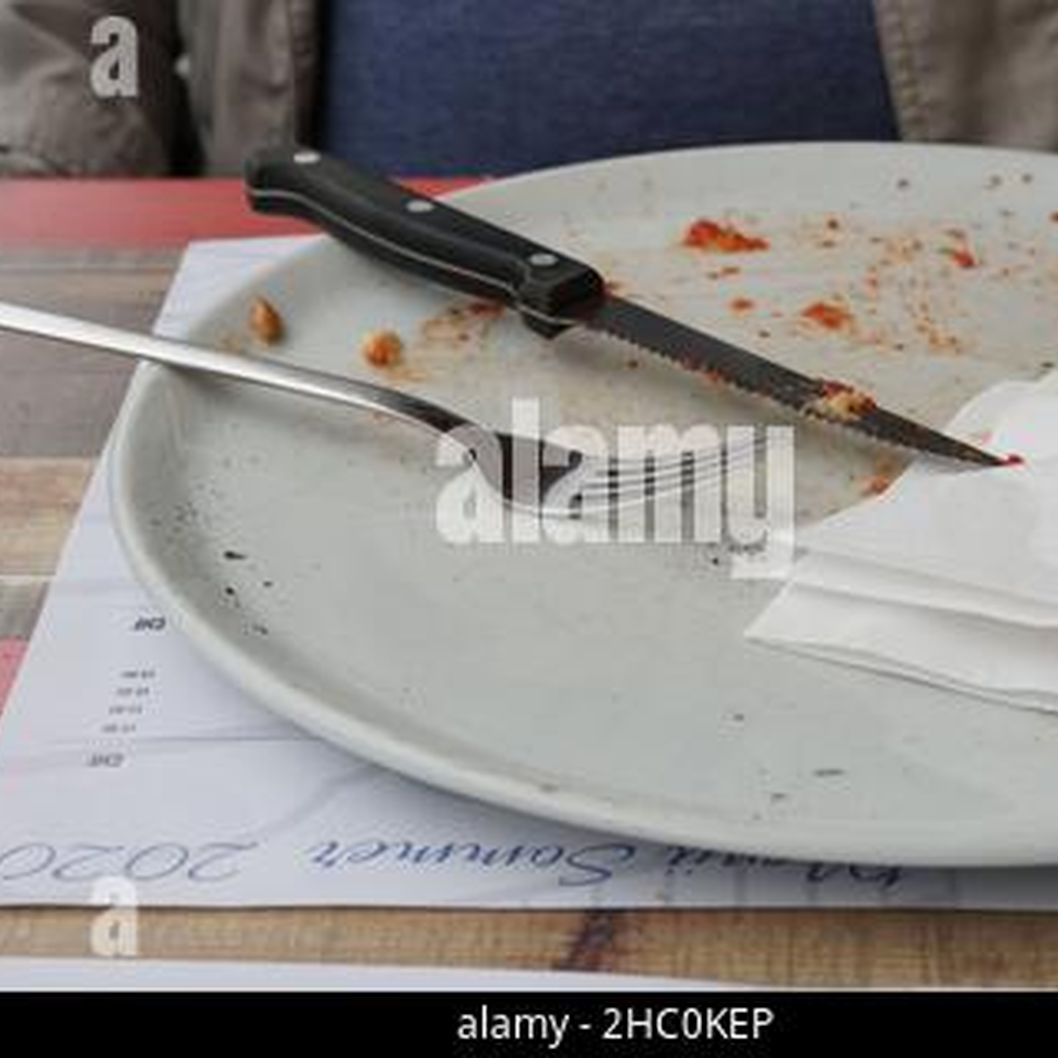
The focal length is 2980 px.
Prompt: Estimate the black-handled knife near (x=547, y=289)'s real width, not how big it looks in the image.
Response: To grasp the black-handled knife near (x=547, y=289), the gripper must open about 2 centimeters.

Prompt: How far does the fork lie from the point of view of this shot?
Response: The depth at the fork is 64 centimeters.

